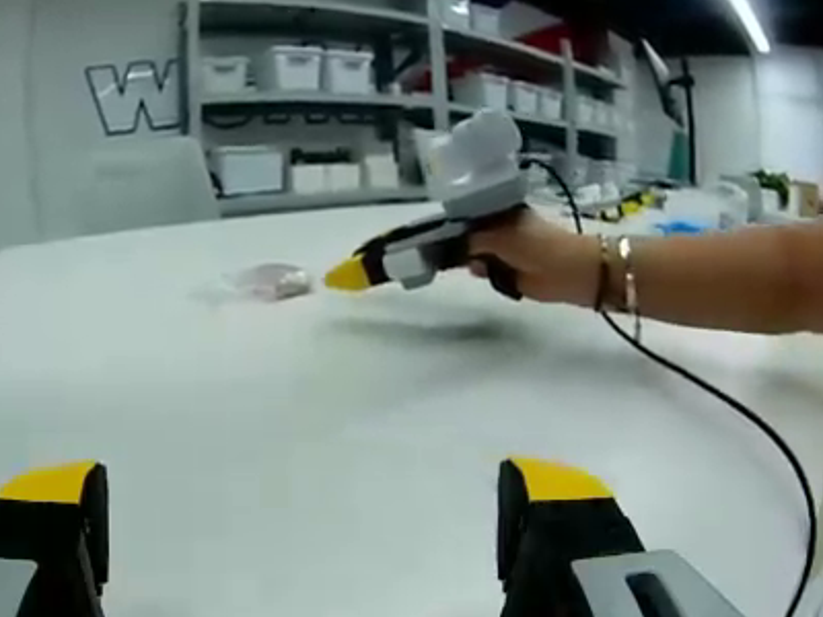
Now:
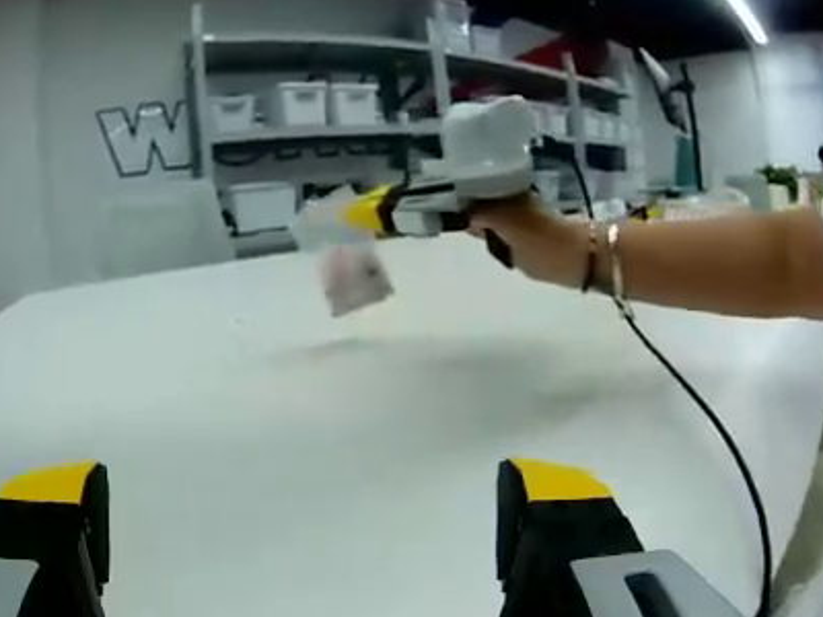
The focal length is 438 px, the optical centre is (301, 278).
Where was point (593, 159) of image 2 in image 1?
[584, 146]
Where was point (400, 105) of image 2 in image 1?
[393, 77]
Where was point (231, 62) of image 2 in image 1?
[225, 23]
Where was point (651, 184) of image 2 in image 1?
[642, 174]
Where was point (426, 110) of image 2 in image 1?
[420, 83]
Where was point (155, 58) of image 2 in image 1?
[148, 16]
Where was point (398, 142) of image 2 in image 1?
[389, 113]
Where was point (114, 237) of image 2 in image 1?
[97, 193]
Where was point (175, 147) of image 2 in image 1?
[164, 106]
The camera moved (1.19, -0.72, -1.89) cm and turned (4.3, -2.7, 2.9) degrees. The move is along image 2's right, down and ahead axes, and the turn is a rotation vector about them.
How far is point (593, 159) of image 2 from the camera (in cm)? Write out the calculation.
In image 1: (584, 146)
Lens distortion: too large to triangulate
Depth by eye ≈ 334.7 cm
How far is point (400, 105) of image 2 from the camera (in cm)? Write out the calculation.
In image 1: (393, 77)
Lens distortion: too large to triangulate
Depth by eye ≈ 292.5 cm
